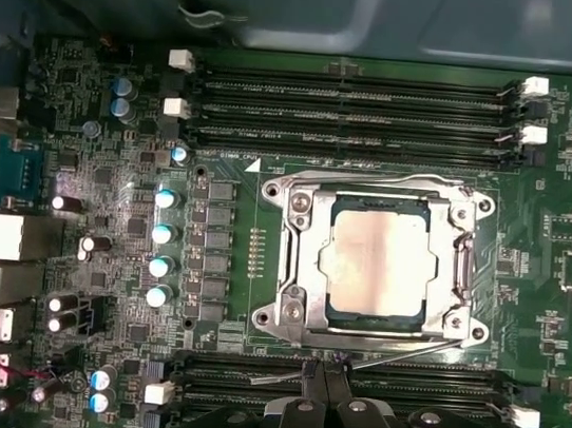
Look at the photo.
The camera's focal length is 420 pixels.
So how far away from us is the motherboard at (x=225, y=305) in this picture?
=> 18.2 cm
So how far away from us is pixel (x=253, y=220) in this picture?
=> 18.5 cm
So how far away from us is pixel (x=481, y=409) in this picture?
=> 17.6 cm
